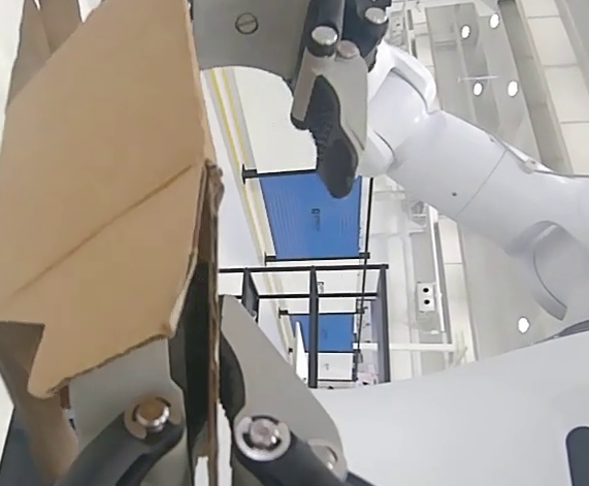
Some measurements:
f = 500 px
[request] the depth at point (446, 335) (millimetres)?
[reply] About 5340 mm.
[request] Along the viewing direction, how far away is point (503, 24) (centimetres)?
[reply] About 577.8 cm.
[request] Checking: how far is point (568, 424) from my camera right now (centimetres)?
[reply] About 38.1 cm.
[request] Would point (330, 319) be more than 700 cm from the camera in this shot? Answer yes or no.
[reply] No.
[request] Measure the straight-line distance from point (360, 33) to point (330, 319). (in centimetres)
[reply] About 368.0 cm.
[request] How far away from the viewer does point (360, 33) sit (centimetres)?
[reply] About 18.5 cm.
